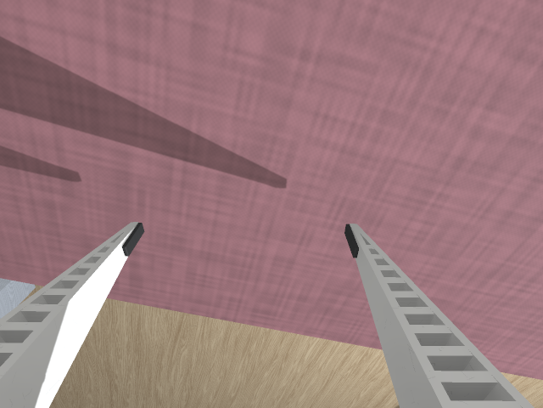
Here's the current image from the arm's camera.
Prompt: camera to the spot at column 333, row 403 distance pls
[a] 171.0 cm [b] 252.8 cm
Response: a

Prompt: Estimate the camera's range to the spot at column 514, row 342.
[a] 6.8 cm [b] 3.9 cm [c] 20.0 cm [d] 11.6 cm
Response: c

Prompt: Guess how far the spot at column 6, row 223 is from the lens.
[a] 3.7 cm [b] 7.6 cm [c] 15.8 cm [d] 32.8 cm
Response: c

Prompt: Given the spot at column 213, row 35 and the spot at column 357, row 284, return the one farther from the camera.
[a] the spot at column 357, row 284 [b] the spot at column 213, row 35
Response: a

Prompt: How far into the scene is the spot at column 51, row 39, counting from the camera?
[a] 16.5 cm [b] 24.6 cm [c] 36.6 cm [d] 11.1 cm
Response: d

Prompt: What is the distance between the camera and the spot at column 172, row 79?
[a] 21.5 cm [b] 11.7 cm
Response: b

